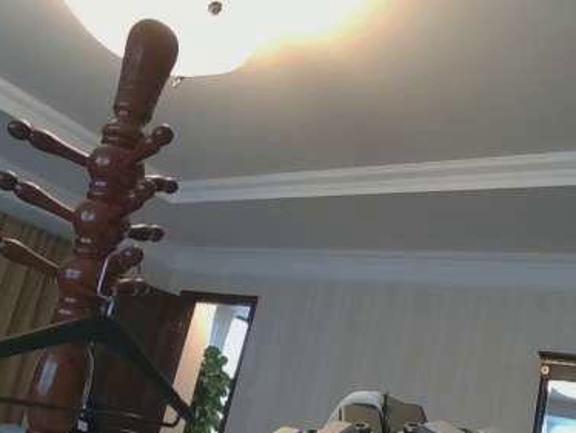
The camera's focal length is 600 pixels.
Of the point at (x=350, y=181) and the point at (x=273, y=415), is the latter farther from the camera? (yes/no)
yes

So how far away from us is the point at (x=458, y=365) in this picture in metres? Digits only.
3.61

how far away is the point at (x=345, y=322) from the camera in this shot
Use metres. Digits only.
4.26

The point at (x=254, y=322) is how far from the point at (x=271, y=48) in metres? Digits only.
2.73

